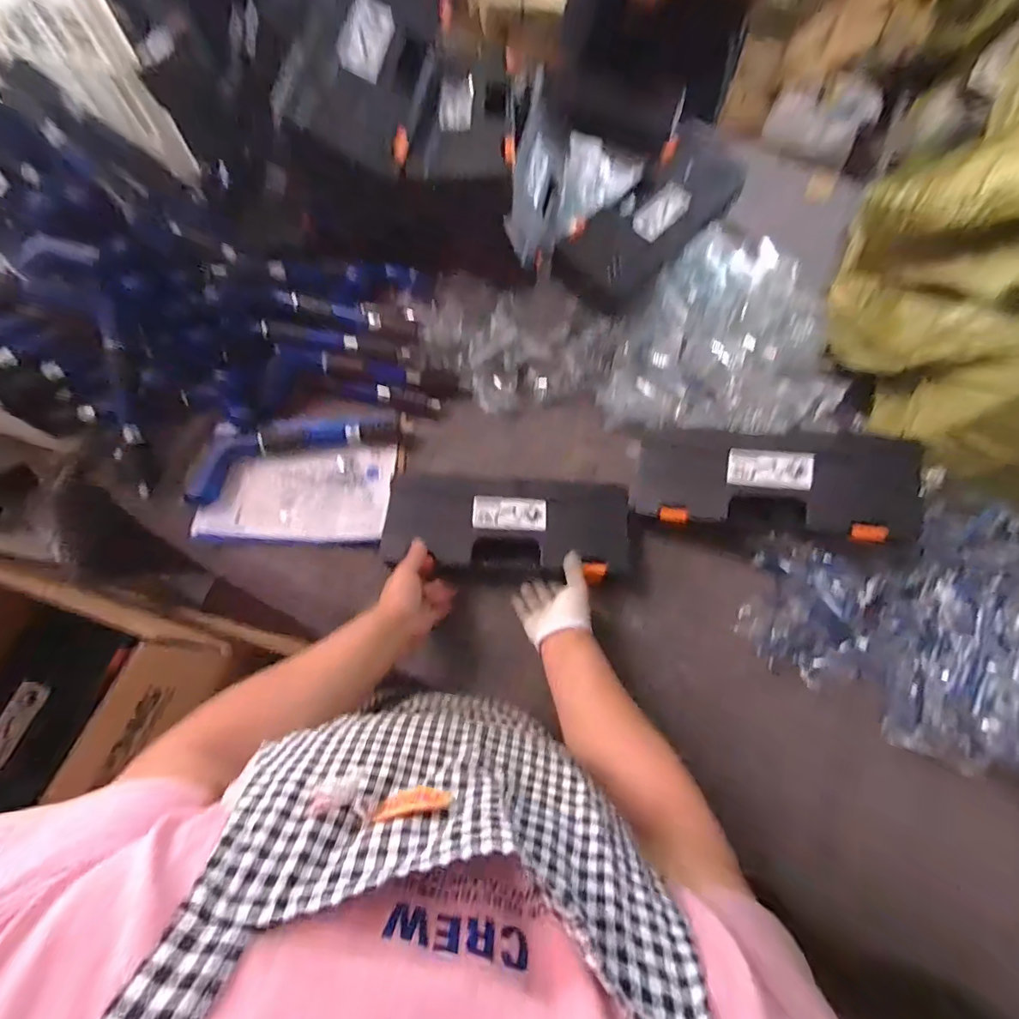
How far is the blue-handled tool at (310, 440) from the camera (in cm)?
72.4
